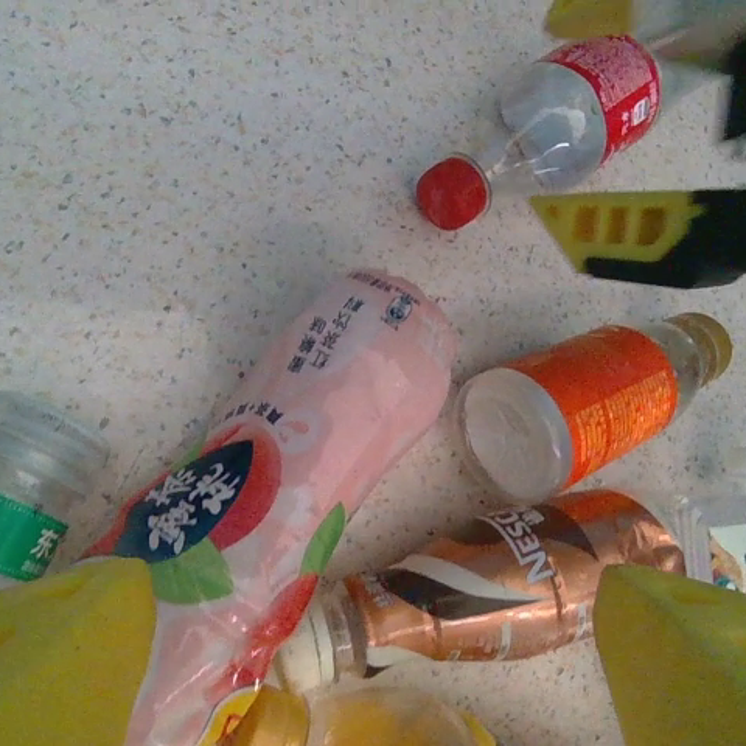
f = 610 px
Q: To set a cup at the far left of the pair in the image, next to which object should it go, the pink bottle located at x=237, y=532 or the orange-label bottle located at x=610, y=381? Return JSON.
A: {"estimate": "the pink bottle"}
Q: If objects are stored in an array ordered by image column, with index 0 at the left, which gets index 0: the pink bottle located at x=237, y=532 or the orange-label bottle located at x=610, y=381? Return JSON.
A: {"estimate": "the pink bottle"}
